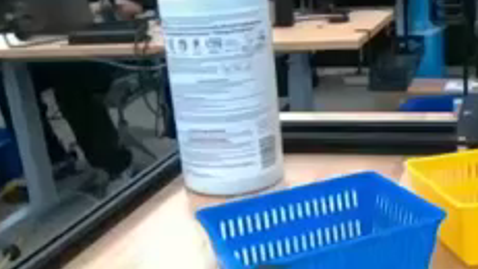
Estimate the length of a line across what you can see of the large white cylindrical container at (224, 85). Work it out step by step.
Physical size ≈ 10.1 cm
Opposite edges: (172, 89), (274, 77)
Size in pixels = sqrt((274 - 172)^2 + (89 - 77)^2) = 103 px
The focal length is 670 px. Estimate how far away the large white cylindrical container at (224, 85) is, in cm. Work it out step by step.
Depth = focal length * physical size / size in pixels = 670 * 10.1 / 103 = 65.7 cm
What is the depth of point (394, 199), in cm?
51.9
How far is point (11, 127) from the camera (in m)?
2.94
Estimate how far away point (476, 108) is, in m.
0.80
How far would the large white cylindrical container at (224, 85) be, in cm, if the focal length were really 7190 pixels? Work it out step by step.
Depth = focal length * physical size / size in pixels = 7190 * 10.1 / 103 = 705.0 cm
